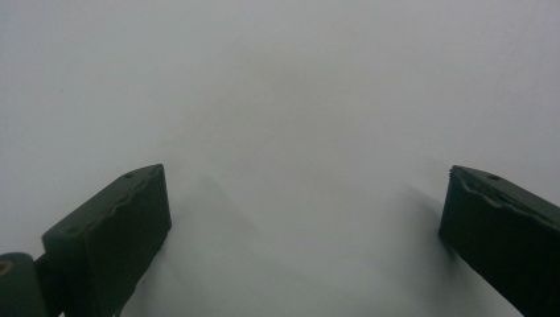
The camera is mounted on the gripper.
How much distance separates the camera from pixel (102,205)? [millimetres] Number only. 64
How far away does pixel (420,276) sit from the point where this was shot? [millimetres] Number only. 90
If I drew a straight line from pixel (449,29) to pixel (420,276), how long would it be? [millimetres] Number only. 123
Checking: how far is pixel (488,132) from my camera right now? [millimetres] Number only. 116
